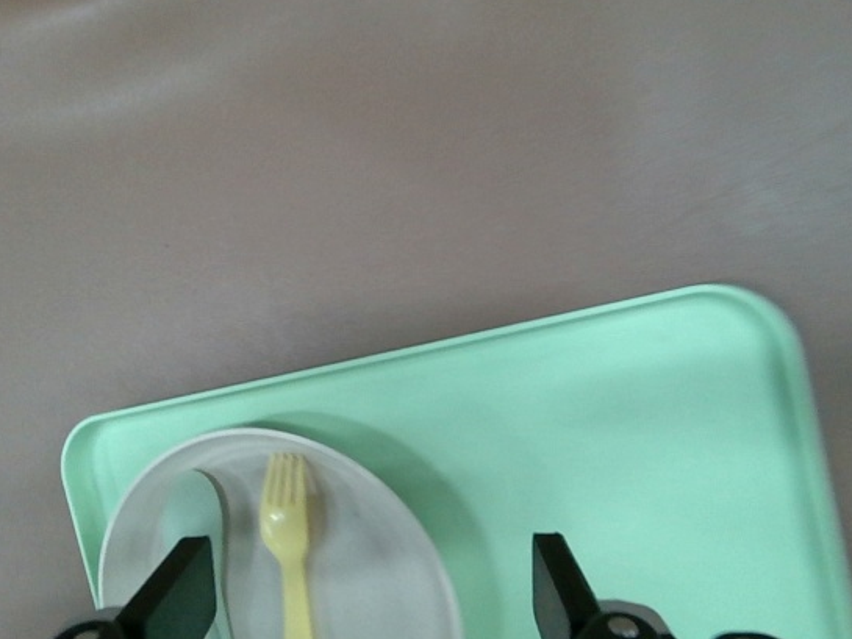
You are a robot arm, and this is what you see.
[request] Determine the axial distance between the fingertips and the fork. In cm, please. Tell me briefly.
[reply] Approx. 14.1cm.
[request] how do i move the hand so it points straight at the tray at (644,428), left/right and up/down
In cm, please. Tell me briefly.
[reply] The move is 11.7cm to the right and 0.2cm up.
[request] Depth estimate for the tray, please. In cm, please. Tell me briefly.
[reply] Roughly 27.4cm.
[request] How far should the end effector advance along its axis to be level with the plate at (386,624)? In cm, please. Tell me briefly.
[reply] I'd say 13.5cm.
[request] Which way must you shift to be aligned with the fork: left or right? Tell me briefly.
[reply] Left, I think.
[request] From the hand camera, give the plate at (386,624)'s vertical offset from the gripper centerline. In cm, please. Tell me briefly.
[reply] It's 10.8cm down.
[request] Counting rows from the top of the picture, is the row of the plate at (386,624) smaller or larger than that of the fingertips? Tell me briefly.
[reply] The row number is larger for the plate at (386,624).
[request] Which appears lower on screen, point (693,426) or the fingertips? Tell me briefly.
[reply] The fingertips are lower in the image.
